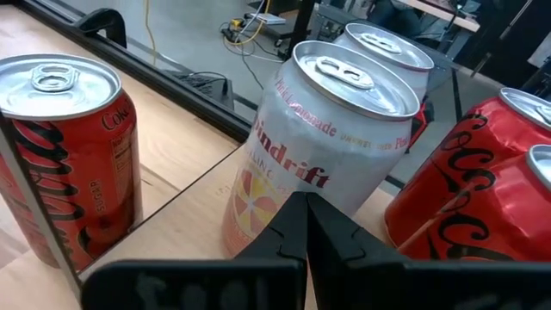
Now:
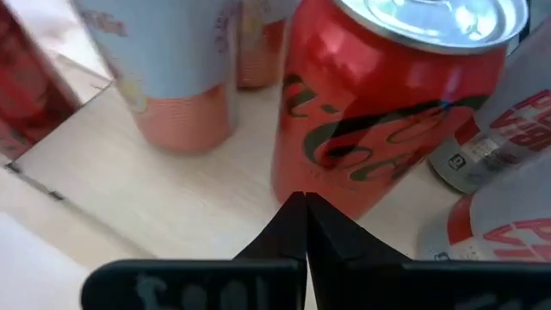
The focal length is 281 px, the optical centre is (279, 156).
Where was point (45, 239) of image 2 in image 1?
out of view
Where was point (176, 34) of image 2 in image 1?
[358, 189]
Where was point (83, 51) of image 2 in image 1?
hidden
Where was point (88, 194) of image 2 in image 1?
out of view
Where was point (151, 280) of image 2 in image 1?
on the gripper
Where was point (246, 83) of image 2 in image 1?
hidden
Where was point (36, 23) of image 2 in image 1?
hidden
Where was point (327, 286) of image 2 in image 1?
on the gripper
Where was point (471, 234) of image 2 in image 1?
out of view
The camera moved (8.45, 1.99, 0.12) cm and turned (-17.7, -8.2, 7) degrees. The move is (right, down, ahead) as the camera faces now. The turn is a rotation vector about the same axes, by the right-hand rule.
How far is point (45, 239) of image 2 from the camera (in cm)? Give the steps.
Same point in image 1: out of view, so can't triangulate
Depth by eye ≈ 18.8 cm
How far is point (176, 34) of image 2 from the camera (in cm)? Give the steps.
Same point in image 1: (358, 189)
Lens distortion: small
Corrected for the turn = (358, 189) rotated by (17.7, 8.2, -7) degrees = (404, 88)
Disparity in x = 404 - 176 = 228 px
Pixels from centre = 404 - 279 = 125 px
Depth = (focal length × move right - pixels from centre × move ahead) / disparity = (281 × 8.45 - 125 × 0.12) / 228 = (2374.45 - 15) / 228 = 2359.45 / 228 = 10.3 cm
